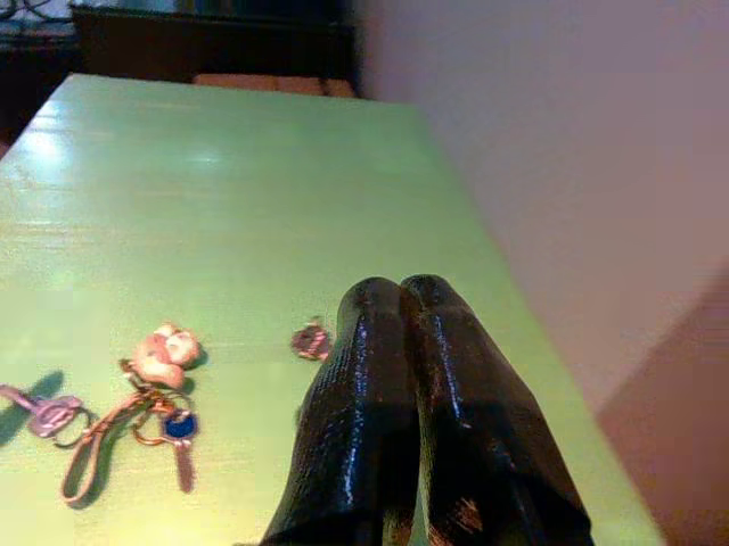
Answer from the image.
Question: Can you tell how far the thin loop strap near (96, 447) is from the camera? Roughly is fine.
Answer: 24 cm

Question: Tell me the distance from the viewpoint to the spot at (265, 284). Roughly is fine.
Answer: 34 cm

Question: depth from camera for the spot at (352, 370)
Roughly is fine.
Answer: 7 cm

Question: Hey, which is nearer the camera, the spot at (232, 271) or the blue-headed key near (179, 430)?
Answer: the blue-headed key near (179, 430)

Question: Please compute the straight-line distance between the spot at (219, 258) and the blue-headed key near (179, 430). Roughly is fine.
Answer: 14 cm

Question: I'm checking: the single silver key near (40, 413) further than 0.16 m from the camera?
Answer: yep

